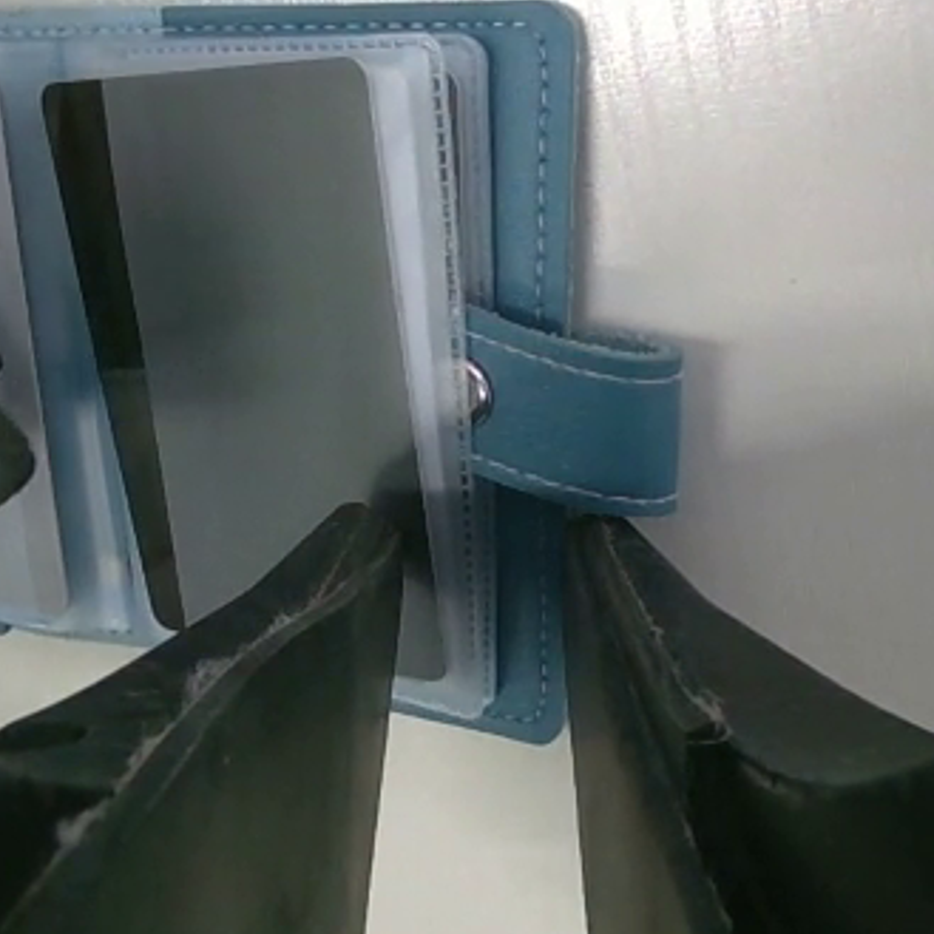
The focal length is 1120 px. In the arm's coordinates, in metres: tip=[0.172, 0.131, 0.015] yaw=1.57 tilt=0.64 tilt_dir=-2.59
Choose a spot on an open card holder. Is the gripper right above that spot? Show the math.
Open card holder: pixel (520, 149)
Spot straight below the gripper: (487, 525)
Error right in the picture ≈ 0.002 m
Error up in the picture ≈ 0.050 m
Picture right, in the arm's axes = (cos(yaw), sin(yaw)) = (cos(1.57), sin(1.57)) = (0.001, 1.000)
Picture up, in the arm's axes = (-sin(yaw), cos(yaw)) = (-1.000, 0.001)
Move = error right × picture right + error up × picture up = 0.002 × (0.001, 1.000) + 0.050 × (-1.000, 0.001) = (-0.050, 0.002) m
Goal = tip + move = (0.172, 0.131) + (-0.050, 0.002) = (0.122, 0.133) m
Distance to move = √((-0.050)² + 0.002²) = 0.050 m
Lined up (within 0.02 m)? 0.050 ≥ 0.02, so no
